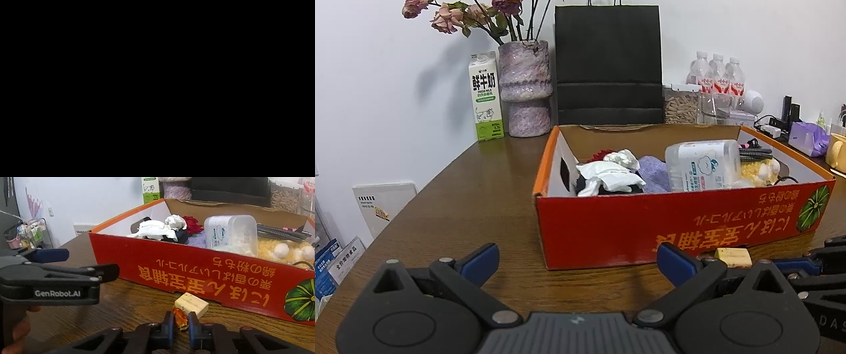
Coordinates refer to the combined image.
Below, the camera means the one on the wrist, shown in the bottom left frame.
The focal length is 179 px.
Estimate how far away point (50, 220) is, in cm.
129.3
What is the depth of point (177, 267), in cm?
19.1
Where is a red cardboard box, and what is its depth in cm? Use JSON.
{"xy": [228, 277], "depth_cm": 17.1}
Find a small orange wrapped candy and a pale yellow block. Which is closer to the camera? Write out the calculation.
Small orange wrapped candy: pixel (180, 317), depth ~ 16.6 cm
Pale yellow block: pixel (191, 303), depth ~ 18.8 cm
Compare the depths: 16.6 < 18.8
Closer to the camera: small orange wrapped candy
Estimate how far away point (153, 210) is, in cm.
36.2
